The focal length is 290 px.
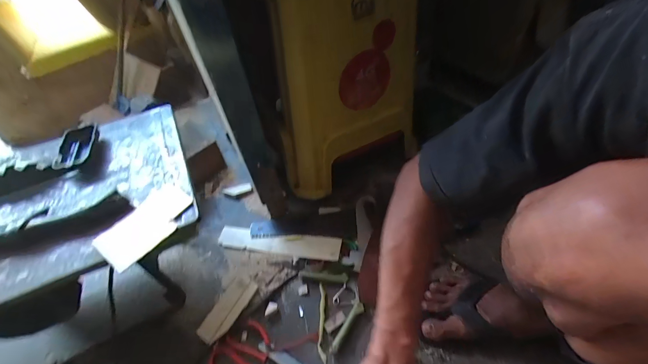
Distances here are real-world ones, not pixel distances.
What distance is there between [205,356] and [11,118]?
3.943ft

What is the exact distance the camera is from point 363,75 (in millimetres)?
550

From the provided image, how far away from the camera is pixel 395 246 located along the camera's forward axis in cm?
36.7

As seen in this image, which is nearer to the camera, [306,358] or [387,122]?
[306,358]

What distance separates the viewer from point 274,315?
53.1 centimetres

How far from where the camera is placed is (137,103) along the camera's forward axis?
2.265ft

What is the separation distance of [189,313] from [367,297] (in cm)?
34.2

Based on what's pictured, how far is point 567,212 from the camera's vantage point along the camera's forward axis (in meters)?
0.176

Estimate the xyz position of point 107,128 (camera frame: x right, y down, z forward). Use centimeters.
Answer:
(-41.5, -10.3, 55.1)

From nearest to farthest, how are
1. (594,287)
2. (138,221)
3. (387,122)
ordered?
(594,287)
(138,221)
(387,122)

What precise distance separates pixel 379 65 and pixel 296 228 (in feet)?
1.247

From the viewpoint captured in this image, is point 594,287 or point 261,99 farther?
point 261,99

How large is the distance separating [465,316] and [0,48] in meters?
1.530

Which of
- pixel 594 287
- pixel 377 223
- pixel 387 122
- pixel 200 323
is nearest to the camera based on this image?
pixel 594 287

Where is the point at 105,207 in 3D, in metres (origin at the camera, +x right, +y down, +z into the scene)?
(-0.307, 0.035, 0.404)

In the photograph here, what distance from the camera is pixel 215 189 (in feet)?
2.464

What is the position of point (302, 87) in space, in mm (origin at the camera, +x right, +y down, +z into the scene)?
(-54, -232, 706)

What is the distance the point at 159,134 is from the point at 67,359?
1.361 feet

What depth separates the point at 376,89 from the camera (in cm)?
59.4

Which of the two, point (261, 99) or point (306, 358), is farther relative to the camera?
point (261, 99)

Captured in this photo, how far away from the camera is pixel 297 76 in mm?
657

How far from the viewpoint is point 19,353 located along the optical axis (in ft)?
1.579

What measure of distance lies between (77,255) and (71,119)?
1116 mm
